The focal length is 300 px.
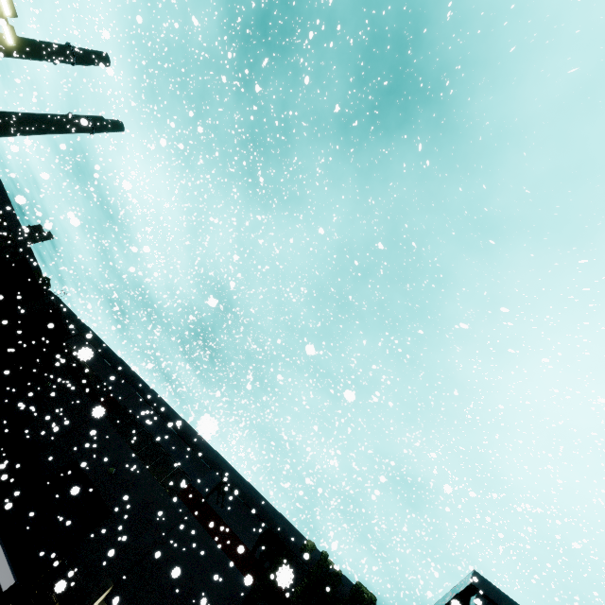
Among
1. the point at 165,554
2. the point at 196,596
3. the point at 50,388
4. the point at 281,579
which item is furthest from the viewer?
the point at 50,388

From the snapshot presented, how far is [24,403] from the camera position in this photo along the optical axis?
24266mm

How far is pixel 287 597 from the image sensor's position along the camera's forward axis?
15.8 m

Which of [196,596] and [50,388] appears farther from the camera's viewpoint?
[50,388]

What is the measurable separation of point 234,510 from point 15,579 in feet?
36.5

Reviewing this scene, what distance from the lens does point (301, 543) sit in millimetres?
17625

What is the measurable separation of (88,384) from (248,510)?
17.7 metres

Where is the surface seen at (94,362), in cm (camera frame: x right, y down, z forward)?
(-1925, 554, 2794)

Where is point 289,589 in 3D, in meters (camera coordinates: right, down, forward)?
(-0.68, 15.25, 16.08)

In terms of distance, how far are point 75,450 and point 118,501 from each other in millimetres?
5463

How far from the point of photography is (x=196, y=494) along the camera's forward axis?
19281 mm

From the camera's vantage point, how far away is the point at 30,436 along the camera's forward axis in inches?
857

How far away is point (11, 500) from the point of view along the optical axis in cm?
1841

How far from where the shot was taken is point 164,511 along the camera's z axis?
18547mm

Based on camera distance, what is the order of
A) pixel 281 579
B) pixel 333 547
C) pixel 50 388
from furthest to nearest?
pixel 50 388 → pixel 333 547 → pixel 281 579

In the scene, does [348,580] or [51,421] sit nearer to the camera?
[348,580]

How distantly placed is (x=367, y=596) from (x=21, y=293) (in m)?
29.1

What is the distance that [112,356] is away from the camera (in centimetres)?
2842

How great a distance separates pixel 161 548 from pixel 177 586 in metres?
2.12

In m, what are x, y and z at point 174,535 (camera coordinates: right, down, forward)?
(-7.46, 13.56, 17.61)

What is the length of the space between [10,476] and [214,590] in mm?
14919

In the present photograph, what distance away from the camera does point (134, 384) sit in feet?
85.4
